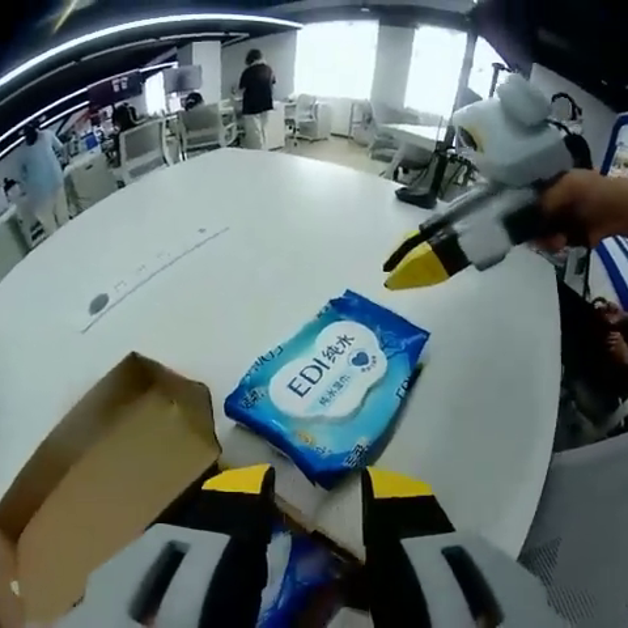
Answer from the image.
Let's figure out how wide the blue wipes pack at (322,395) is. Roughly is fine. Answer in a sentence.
The width across the blue wipes pack at (322,395) works out to 11 cm.
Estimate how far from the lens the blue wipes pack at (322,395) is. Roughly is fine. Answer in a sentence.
Along the camera's viewing axis, the blue wipes pack at (322,395) is 21 cm out.
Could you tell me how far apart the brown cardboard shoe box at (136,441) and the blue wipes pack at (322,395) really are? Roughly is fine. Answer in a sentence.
The brown cardboard shoe box at (136,441) and the blue wipes pack at (322,395) sit about 16 cm from each other.
